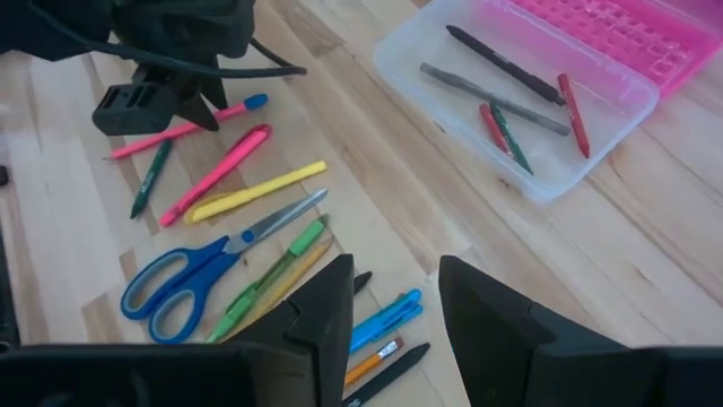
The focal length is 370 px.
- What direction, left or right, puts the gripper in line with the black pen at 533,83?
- right
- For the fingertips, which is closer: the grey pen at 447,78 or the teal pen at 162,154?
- the grey pen
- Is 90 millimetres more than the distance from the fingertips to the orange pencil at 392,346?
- no
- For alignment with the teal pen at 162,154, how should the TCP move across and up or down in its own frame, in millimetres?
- left 215 millimetres / down 26 millimetres
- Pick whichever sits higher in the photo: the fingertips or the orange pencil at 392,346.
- the fingertips
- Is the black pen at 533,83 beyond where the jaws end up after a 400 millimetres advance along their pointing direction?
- no
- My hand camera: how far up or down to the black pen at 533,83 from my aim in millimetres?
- up 44 millimetres
